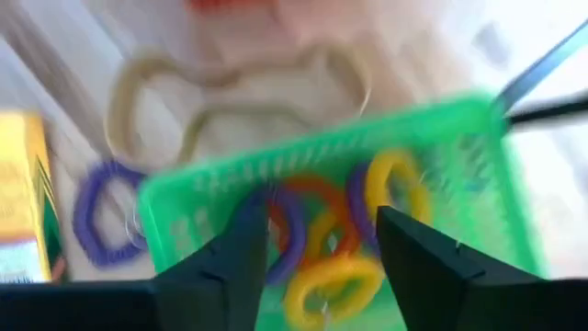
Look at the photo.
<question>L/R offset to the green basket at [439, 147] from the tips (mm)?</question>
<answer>Right: 69mm.</answer>
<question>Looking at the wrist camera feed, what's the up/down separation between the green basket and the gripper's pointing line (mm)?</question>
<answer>Up: 6mm.</answer>
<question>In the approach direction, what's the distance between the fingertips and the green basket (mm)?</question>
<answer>66mm.</answer>
